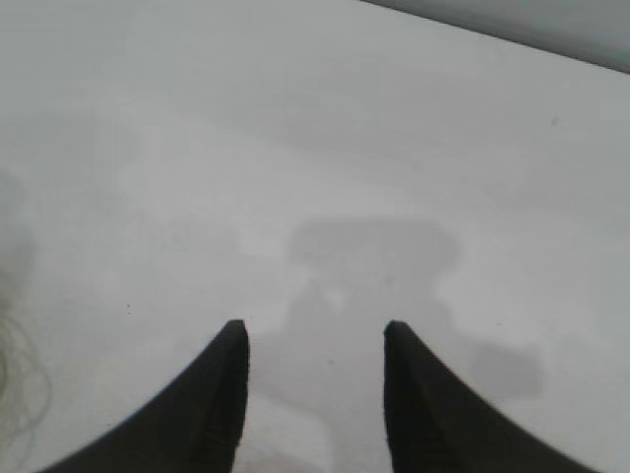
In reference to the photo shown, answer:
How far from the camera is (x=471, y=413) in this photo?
0.08 metres

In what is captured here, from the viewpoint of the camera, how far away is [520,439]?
0.245ft

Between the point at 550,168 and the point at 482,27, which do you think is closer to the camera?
the point at 550,168

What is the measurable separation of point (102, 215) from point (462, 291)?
0.21m

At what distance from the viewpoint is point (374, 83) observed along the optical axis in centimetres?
30.0

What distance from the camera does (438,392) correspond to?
8.8cm

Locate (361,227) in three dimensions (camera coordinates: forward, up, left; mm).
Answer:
(285, -1, -25)

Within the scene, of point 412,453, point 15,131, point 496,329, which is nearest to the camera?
point 412,453

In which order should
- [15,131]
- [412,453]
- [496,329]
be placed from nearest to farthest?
[412,453] < [496,329] < [15,131]

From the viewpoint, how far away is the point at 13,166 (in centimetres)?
31.5

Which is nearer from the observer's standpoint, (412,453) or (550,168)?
(412,453)

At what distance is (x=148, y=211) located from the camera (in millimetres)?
300

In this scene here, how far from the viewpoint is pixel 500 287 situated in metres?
0.27

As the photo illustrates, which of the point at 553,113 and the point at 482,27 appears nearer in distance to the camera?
the point at 553,113

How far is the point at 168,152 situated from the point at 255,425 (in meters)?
0.16

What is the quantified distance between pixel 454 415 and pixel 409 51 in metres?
0.26

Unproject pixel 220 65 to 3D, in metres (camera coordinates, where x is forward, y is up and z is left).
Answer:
(0.311, 0.098, 0.060)

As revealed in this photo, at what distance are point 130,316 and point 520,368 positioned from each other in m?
0.21

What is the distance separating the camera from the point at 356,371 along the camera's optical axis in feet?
0.89

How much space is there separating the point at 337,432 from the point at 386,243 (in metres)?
0.10

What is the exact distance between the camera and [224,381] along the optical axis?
9.4cm

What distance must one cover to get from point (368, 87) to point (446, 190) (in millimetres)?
77

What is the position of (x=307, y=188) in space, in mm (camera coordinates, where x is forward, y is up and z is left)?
(292, 21, 6)
